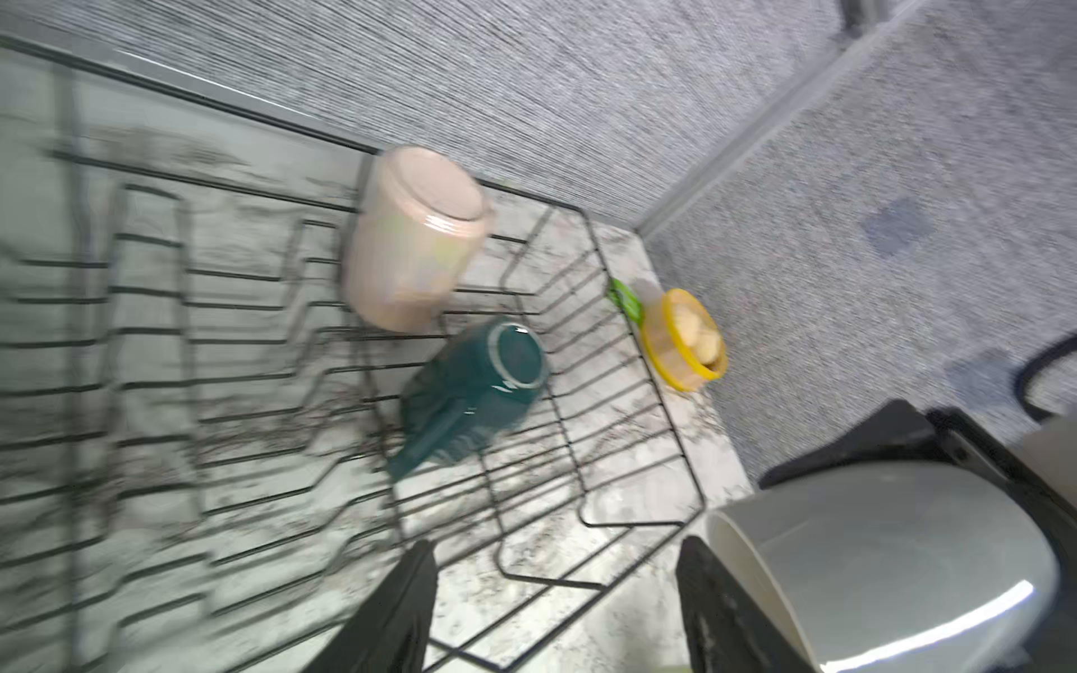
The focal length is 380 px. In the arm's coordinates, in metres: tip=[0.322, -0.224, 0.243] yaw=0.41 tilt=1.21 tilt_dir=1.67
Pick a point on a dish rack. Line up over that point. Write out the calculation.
Dish rack: at (207, 520)
Going straight down, the gripper lands at: (323, 605)
Gap right in the image ≈ -0.076 m
Gap up in the image ≈ 0.038 m
Image right, in the arm's axes = (cos(yaw), sin(yaw)) = (cos(0.41), sin(0.41)) = (0.917, 0.399)
Image up, in the arm's axes = (-sin(yaw), cos(yaw)) = (-0.399, 0.917)
Move = gap right × image right + gap up × image up = -0.076 × (0.917, 0.399) + 0.038 × (-0.399, 0.917) = (-0.085, 0.005) m
Goal = tip + move = (0.322, -0.224) + (-0.085, 0.005) = (0.237, -0.219) m
Length of the move = √((-0.085)² + 0.005²) = 0.085 m
Already lined up (within 0.02 m)? 0.085 ≥ 0.02, so no
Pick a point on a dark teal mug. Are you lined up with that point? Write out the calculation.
Dark teal mug: at (473, 391)
Going straight down, the gripper lands at: (323, 605)
Gap right in the image ≈ 0.026 m
Gap up in the image ≈ 0.103 m
Image right, in the arm's axes = (cos(yaw), sin(yaw)) = (cos(0.41), sin(0.41)) = (0.917, 0.399)
Image up, in the arm's axes = (-sin(yaw), cos(yaw)) = (-0.399, 0.917)
Move = gap right × image right + gap up × image up = 0.026 × (0.917, 0.399) + 0.103 × (-0.399, 0.917) = (-0.017, 0.105) m
Goal = tip + move = (0.322, -0.224) + (-0.017, 0.105) = (0.305, -0.119) m
Length of the move = √((-0.017)² + 0.105²) = 0.106 m
Lined up (within 0.02 m)? 0.106 ≥ 0.02, so no
